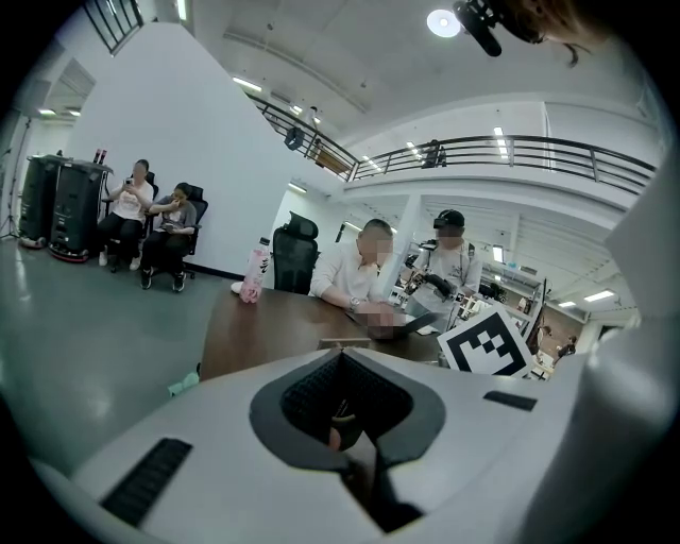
Operator: As seen in the photo, which lies farther from the camera: the point at <349, 186> or the point at <247, 214>?
Options: the point at <349, 186> | the point at <247, 214>
Robot: the point at <349, 186>
Operator: distance camera the point at <316, 208>
Options: 0.7 metres | 4.7 metres | 2.5 metres | 1.3 metres
Robot: 4.7 metres
Operator: Tell me: the point at <472, 249> or the point at <256, 341>, which is nearer the camera?
Options: the point at <472, 249> | the point at <256, 341>
Robot: the point at <256, 341>
